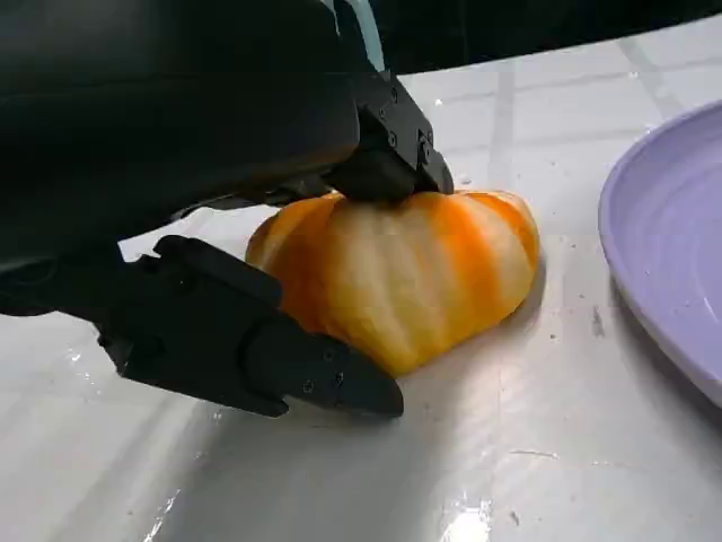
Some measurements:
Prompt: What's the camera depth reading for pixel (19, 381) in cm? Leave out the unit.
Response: 19.2

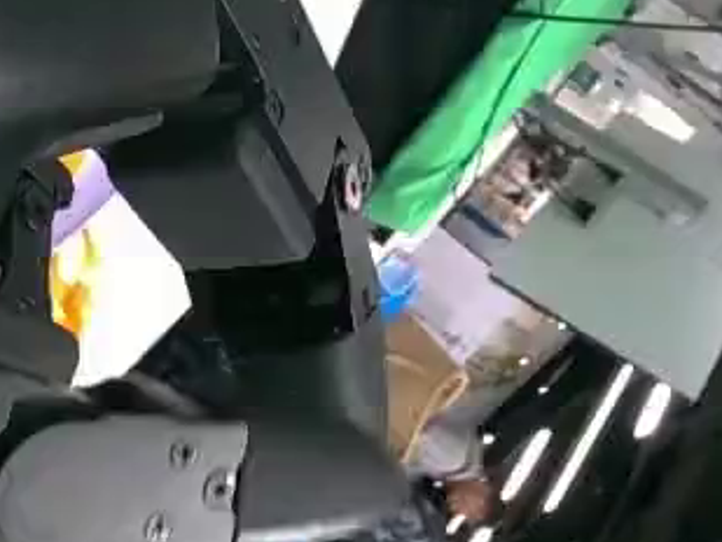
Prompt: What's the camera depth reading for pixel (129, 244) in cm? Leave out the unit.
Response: 59.2

